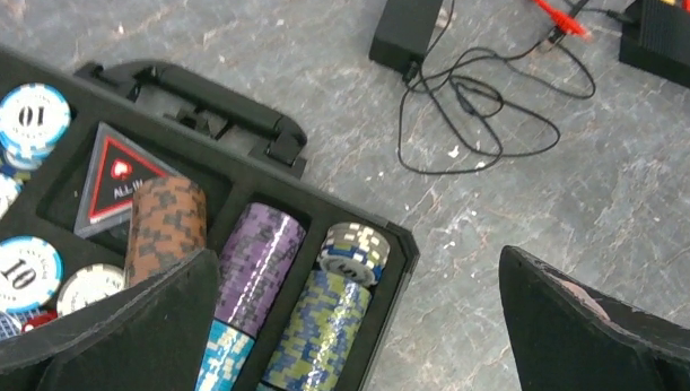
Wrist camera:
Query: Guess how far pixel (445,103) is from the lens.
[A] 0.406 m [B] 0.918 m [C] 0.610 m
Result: [A] 0.406 m
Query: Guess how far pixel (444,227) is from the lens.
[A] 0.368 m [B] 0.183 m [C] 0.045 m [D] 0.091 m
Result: [A] 0.368 m
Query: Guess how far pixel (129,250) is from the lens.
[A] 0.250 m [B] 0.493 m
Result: [A] 0.250 m
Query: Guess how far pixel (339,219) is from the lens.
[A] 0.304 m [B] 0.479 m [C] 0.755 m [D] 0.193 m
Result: [A] 0.304 m
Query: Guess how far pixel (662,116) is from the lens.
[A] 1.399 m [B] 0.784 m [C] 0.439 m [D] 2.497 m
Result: [C] 0.439 m
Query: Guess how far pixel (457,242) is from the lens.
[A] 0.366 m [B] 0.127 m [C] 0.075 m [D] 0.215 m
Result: [A] 0.366 m
